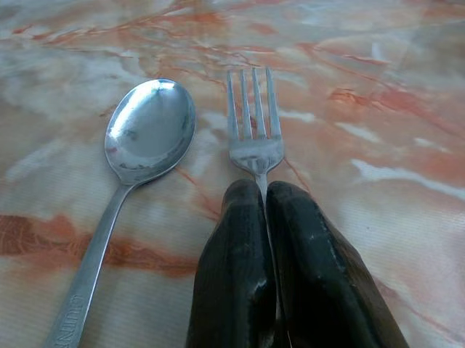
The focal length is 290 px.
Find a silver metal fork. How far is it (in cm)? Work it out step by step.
Position in the image: (257, 155)
Edge pixels: (229, 138), (281, 136)
Apparent size = sqrt((281 - 229)**2 + (138 - 136)**2) = 52 px
True size ~ 2.5 cm
Distance from the camera = focal length * true size / apparent size = 290 * 2.5 / 52 = 13.9 cm
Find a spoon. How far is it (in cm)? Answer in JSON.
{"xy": [150, 128], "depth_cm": 12.9}
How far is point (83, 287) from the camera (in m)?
0.09
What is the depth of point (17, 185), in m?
0.12
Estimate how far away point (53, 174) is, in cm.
12.9
